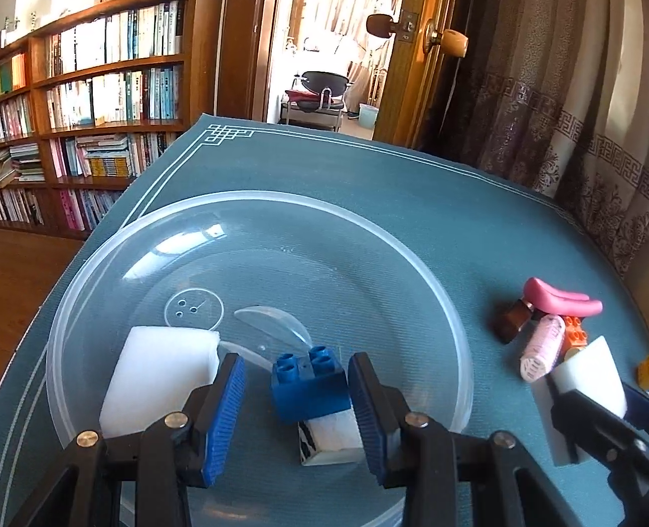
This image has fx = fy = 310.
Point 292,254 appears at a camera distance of 0.23 metres.
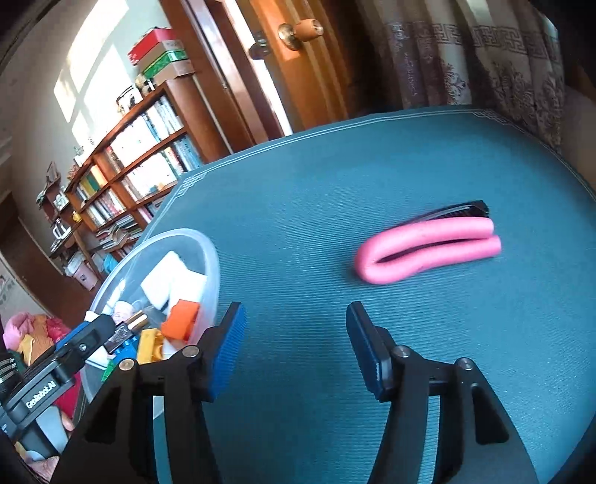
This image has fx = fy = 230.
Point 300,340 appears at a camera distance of 0.15 metres.
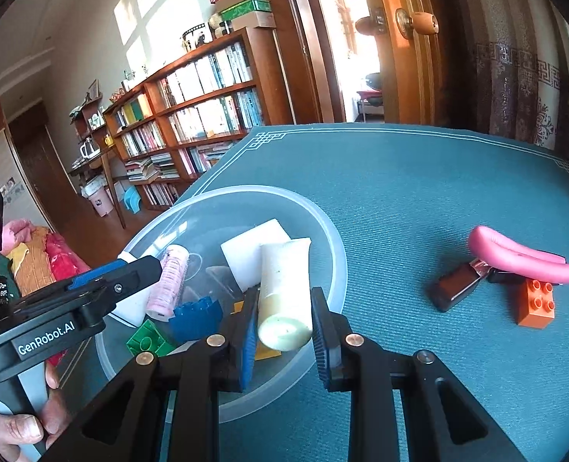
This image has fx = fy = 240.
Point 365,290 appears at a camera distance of 0.17 metres.
